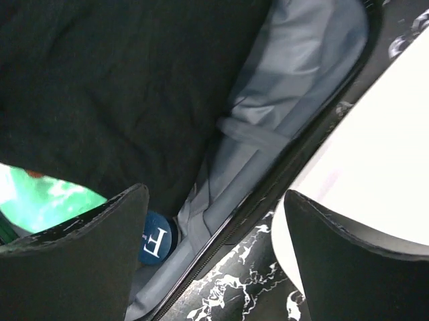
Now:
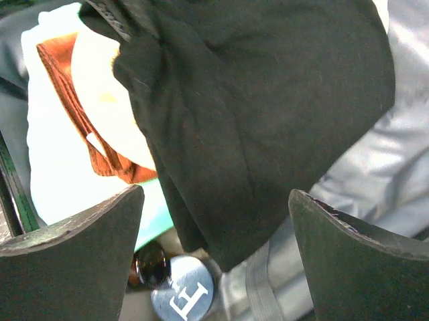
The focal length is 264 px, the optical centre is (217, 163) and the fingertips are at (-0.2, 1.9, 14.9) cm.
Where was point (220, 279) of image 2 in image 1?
[177, 218]
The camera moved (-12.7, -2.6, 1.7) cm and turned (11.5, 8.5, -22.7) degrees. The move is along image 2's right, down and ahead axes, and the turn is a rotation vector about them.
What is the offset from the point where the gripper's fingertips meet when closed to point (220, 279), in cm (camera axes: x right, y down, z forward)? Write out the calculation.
Same point in image 1: (177, 218)
Lens distortion: small
Corrected for the turn = (177, 218) rotated by (-11.5, -8.5, 22.7) degrees = (102, 248)
Parallax in x = 102 - 220 = -118 px
Pixels from centre = 102 - 217 = -115 px
Depth = (focal length * move right - pixels from centre * move ahead) / parallax = (264 * (-12.7) - (-115) * 1.7) / (-118) = (-3352.8 - (-195.5)) / (-118) = -3157.3 / (-118) = 26.8 cm
Right of the camera ~ 0.3 cm
Down from the camera ~ 11.9 cm
Offset = (right, down, depth) - fingertips = (0.3, 11.9, 26.8) - (-0.2, 1.9, 14.9) = (0.5, 10.0, 11.9) cm
Would closing now pinch that exact spot? no
